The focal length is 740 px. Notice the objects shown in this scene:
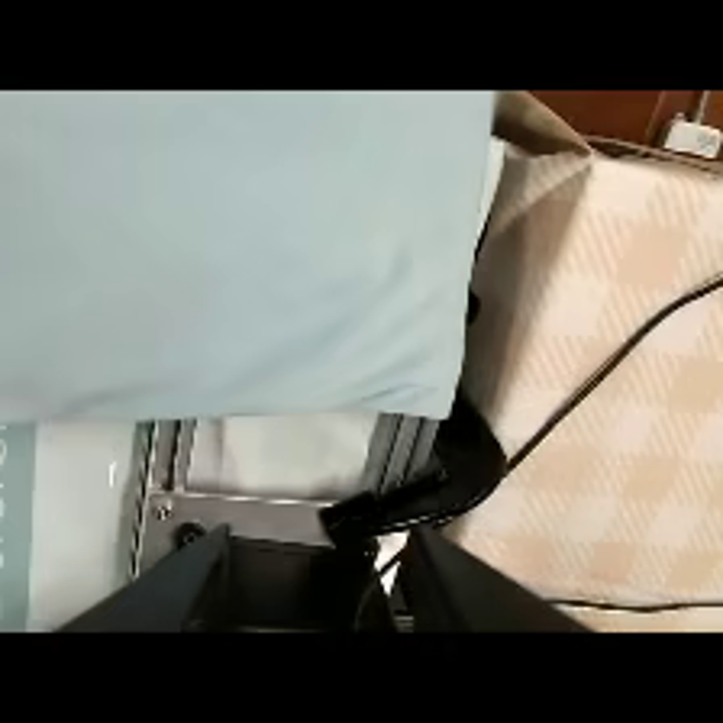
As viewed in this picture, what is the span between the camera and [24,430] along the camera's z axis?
420 mm

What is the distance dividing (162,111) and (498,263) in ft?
0.769

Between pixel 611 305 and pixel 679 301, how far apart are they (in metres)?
0.047

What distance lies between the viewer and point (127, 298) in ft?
1.240

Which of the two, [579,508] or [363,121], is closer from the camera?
[363,121]

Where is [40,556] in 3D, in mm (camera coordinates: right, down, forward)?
(-168, 95, 454)

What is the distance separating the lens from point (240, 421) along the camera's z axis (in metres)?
0.444

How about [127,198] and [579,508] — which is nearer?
[127,198]

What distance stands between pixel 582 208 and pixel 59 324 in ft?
0.987

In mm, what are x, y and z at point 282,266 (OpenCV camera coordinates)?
(-17, -71, 388)

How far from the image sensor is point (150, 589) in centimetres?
14.8

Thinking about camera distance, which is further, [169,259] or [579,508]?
[579,508]

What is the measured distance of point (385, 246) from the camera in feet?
1.303

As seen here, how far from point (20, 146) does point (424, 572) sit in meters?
0.283

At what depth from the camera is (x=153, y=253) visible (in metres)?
0.372

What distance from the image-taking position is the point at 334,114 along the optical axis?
36.8 cm

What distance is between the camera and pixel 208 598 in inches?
6.64

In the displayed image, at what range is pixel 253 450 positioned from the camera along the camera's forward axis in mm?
454

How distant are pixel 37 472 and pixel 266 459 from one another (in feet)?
0.442

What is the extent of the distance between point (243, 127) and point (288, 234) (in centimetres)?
5.6

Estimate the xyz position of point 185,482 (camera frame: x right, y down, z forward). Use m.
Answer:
(-0.079, 0.050, 0.455)
